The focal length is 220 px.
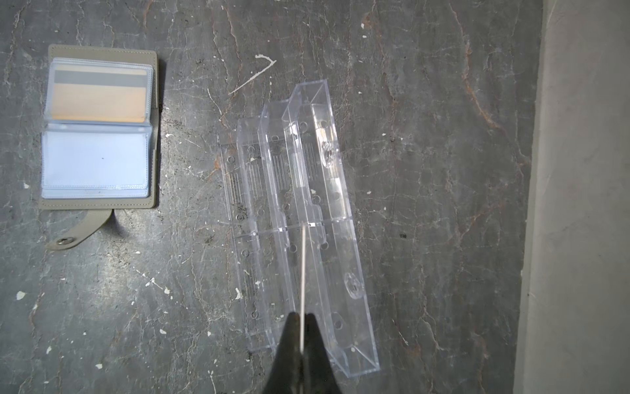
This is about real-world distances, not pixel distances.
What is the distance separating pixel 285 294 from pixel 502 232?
287mm

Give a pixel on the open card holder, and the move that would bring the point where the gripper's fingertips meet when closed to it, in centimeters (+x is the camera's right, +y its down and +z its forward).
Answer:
(102,204), offset (-20.0, -4.4, 12.4)

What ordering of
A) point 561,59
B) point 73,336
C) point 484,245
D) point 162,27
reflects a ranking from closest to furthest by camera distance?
point 73,336
point 162,27
point 484,245
point 561,59

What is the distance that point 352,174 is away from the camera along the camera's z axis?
263 mm

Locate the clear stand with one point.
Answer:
(327, 191)

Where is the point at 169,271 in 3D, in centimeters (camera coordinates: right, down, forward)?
(-13.8, 7.1, 22.6)

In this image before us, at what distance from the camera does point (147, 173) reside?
22.9cm

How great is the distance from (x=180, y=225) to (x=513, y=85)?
46.5 centimetres

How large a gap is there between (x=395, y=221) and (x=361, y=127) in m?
0.11

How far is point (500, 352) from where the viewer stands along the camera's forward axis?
27.1 cm

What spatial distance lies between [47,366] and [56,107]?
0.23 meters

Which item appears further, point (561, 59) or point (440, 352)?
point (561, 59)

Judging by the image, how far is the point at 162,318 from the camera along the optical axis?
0.22 m

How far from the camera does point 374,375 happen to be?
0.25 m

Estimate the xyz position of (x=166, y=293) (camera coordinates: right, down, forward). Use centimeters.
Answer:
(-14.0, 9.1, 22.5)

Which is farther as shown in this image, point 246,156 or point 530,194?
point 530,194

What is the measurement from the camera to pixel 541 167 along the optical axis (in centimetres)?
30.3

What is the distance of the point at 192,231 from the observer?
0.23 metres

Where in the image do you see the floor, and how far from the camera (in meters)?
(443, 137), 0.286 meters

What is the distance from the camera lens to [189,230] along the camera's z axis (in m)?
0.23
